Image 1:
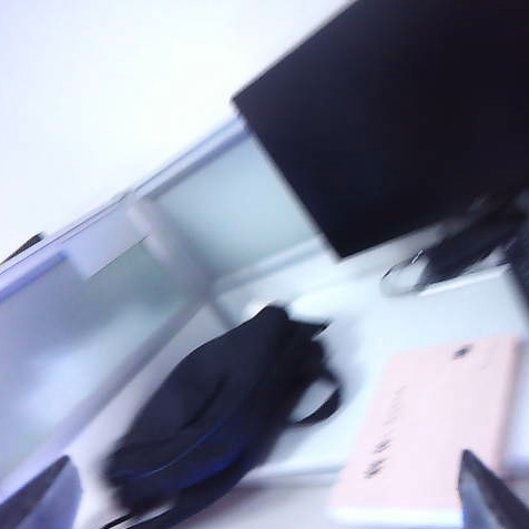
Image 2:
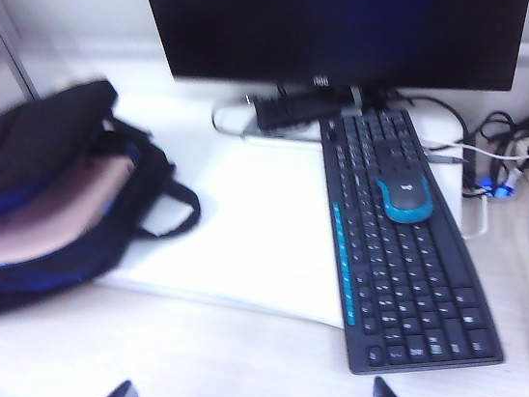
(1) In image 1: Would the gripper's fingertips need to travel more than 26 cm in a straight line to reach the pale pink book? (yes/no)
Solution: yes
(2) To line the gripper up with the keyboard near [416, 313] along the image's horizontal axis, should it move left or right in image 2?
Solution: right
